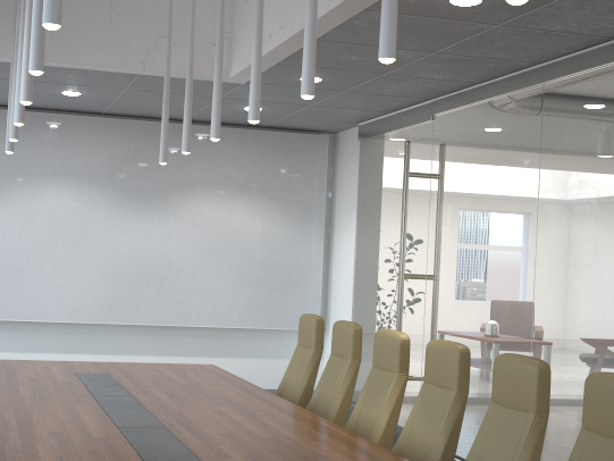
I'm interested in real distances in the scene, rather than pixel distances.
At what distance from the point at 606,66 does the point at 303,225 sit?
5.74 m

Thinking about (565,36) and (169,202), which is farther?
(169,202)

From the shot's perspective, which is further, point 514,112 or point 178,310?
point 178,310

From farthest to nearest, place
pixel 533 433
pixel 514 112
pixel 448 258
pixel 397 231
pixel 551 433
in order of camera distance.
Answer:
pixel 397 231, pixel 448 258, pixel 514 112, pixel 551 433, pixel 533 433

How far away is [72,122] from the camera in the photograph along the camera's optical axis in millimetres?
11810

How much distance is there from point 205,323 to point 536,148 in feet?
17.4

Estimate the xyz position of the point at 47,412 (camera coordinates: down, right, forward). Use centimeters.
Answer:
(103, -146, 555)

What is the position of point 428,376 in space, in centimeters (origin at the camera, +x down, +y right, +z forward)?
(85, 70, 591)

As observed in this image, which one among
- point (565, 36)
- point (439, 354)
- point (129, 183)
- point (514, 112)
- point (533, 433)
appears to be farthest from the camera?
point (129, 183)

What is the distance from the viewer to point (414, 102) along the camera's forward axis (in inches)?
410

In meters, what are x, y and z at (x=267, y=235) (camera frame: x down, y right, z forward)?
(0.06, -0.50, 12.55)

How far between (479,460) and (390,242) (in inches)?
237

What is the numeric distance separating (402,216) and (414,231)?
266 millimetres

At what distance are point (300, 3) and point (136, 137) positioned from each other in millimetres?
5112

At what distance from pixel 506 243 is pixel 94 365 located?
361 centimetres

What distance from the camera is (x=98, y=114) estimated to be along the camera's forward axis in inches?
475

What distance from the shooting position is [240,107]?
36.6 ft

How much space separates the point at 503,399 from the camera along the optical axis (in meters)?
5.10

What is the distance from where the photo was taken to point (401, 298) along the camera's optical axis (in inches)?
404

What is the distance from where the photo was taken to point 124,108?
11.5 metres

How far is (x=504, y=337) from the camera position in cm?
865

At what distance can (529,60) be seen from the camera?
26.9 ft
